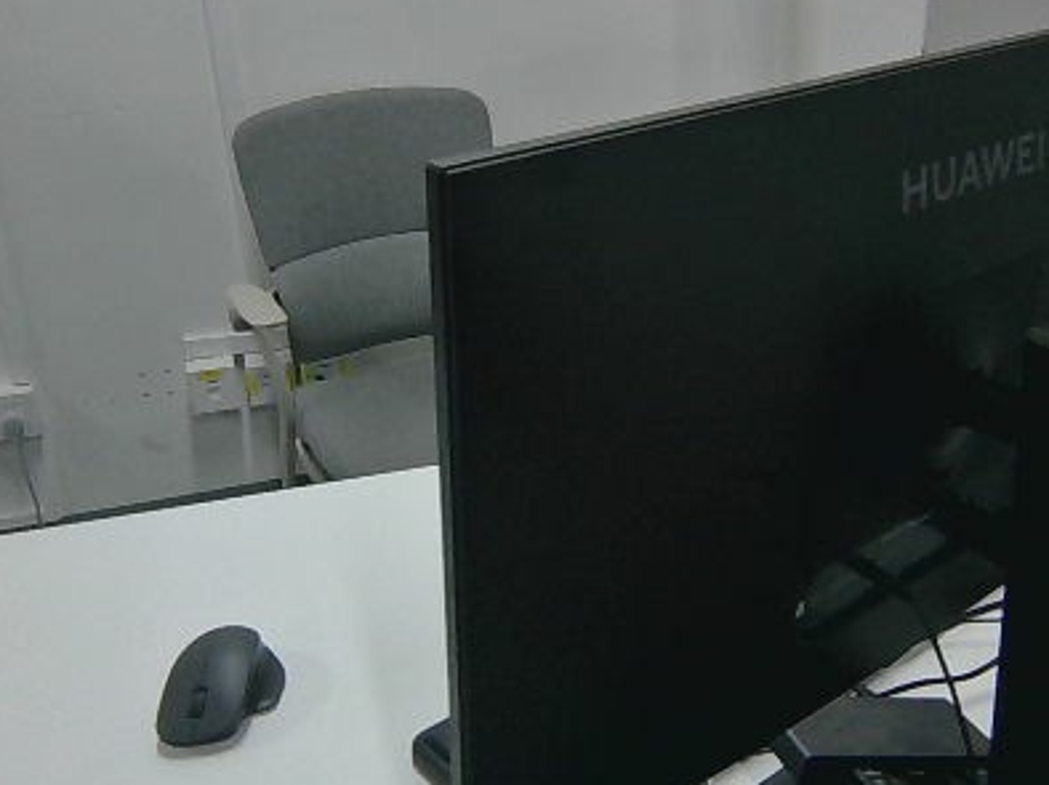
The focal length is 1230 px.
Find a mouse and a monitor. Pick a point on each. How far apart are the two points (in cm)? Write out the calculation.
Mouse: pixel (227, 677), depth ≈ 81.3 cm
Monitor: pixel (736, 416), depth ≈ 48.9 cm
Difference in the image plane ≈ 35.9 cm
Depth difference = 81.3 - 48.9 = 32.4 cm
Straight-line distance = √(difference in the image plane² + depth difference²) = √(35.9² + 32.4²) = 48.4 cm
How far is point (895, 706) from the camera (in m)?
0.742
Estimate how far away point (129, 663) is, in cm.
87.5
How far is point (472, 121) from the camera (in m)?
2.147
